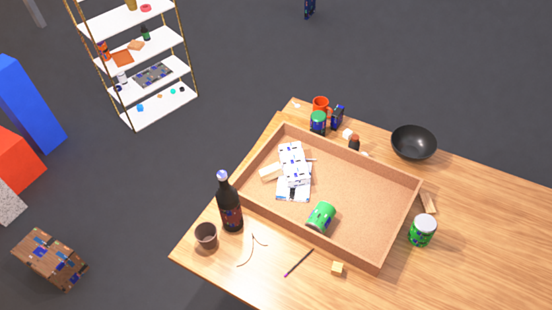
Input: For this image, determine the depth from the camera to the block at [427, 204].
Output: 1.46 meters
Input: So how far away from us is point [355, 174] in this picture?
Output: 1.57 meters
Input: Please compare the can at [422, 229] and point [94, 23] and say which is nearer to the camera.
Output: the can at [422, 229]
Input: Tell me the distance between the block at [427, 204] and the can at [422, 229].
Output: 0.19 meters
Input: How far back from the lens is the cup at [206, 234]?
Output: 1.41 meters
